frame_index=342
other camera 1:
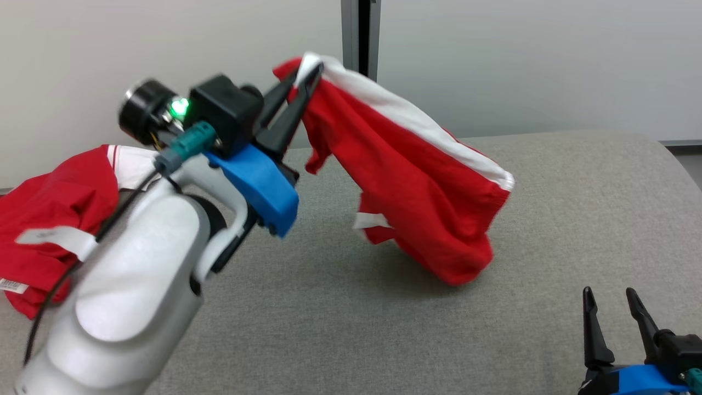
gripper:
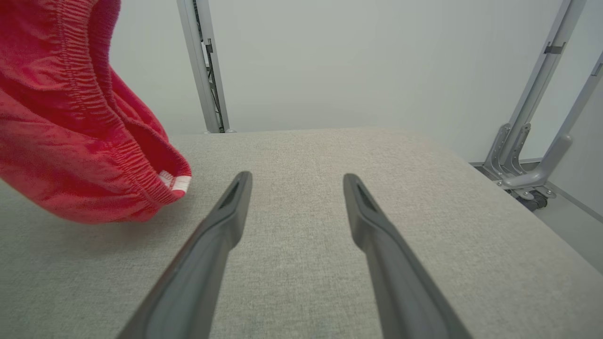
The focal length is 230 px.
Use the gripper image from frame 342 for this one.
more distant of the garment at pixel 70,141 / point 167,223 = point 167,223
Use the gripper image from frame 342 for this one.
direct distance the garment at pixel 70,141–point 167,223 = 114 millimetres
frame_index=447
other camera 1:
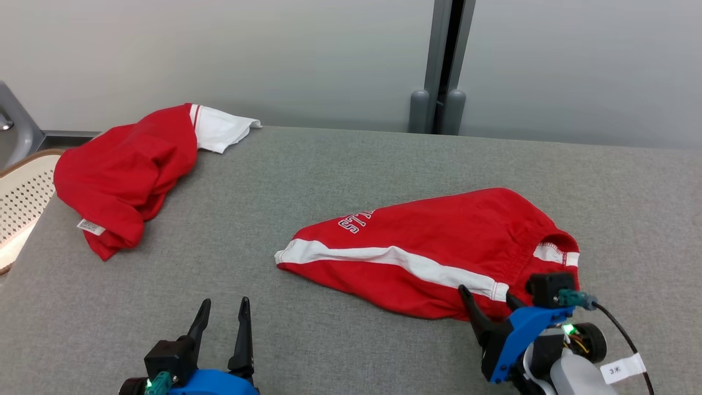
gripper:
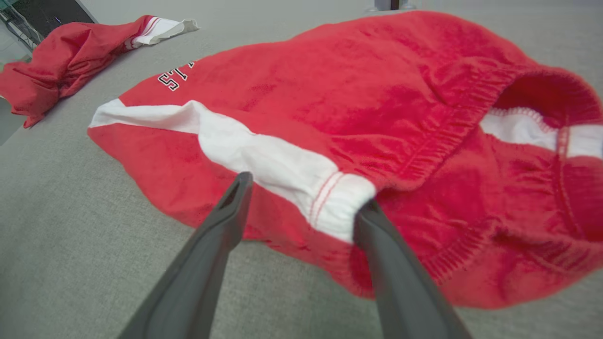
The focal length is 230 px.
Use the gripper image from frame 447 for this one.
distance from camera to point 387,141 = 125 millimetres
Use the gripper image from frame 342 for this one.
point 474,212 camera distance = 242 millimetres
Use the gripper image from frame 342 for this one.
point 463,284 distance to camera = 175 millimetres
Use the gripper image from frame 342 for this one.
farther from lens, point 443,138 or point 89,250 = point 443,138
